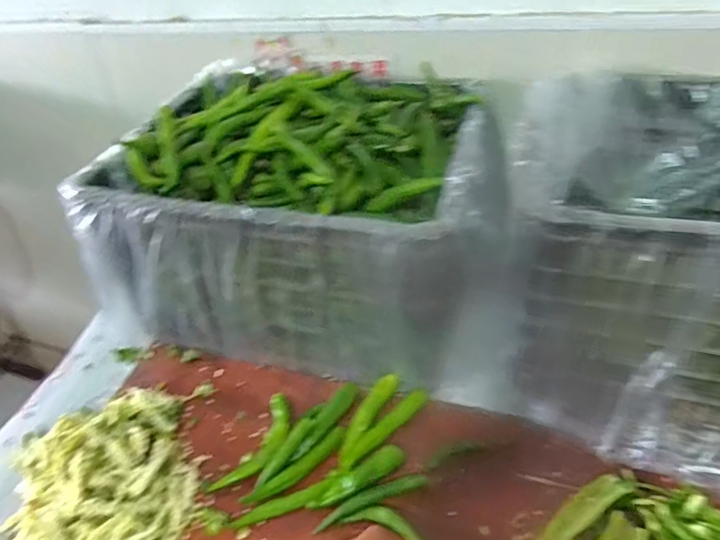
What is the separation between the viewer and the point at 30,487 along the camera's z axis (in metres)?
0.557

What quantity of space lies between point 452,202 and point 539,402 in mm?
255

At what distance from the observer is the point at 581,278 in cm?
48.3

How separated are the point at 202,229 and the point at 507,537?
443 mm

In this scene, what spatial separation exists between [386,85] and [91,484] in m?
0.644

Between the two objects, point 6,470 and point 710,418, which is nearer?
point 710,418

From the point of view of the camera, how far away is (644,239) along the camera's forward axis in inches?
17.29

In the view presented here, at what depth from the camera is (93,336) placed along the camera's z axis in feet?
2.409

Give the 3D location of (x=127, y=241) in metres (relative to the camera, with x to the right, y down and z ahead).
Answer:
(-0.265, -0.033, 0.563)

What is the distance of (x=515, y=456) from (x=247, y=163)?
472 mm

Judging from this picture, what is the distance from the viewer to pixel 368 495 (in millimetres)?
537

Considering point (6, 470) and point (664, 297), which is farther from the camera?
point (6, 470)

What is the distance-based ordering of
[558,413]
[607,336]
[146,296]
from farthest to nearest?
[146,296]
[558,413]
[607,336]

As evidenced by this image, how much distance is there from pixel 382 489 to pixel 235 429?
198mm

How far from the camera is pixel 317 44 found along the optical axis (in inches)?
30.98

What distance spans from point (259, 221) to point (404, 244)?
0.481 ft

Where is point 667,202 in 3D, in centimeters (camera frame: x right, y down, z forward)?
(40.5, -8.9, 70.1)

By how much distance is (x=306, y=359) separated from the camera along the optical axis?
25.74 inches

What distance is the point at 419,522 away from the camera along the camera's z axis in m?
0.526

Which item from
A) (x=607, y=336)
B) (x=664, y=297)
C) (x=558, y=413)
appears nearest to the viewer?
(x=664, y=297)

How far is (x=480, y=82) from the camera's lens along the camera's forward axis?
72.6 centimetres

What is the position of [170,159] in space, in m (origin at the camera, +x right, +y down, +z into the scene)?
(-0.232, -0.134, 0.607)
